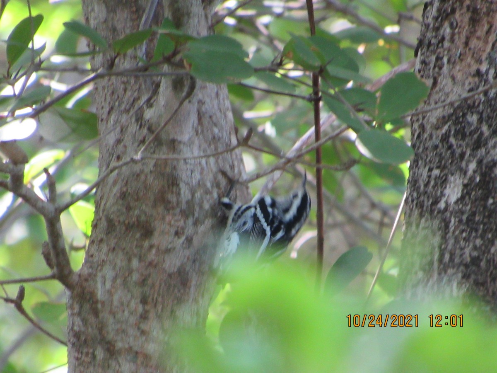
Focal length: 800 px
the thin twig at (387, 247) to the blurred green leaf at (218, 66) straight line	24 centimetres
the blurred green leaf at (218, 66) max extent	6 centimetres
